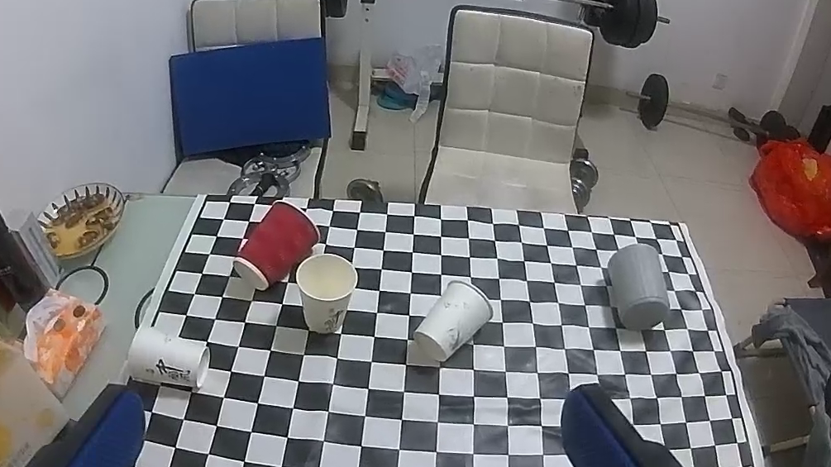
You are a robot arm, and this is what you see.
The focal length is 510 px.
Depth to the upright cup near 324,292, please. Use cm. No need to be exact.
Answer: Its depth is about 62 centimetres.
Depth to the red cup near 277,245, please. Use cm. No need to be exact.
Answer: Its depth is about 70 centimetres.
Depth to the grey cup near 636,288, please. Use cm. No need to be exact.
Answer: Its depth is about 63 centimetres.
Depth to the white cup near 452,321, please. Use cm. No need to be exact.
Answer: Its depth is about 62 centimetres.
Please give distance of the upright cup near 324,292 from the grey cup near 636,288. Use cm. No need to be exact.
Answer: approx 43 centimetres
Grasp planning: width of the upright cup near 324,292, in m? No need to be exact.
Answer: Approximately 0.07 metres.
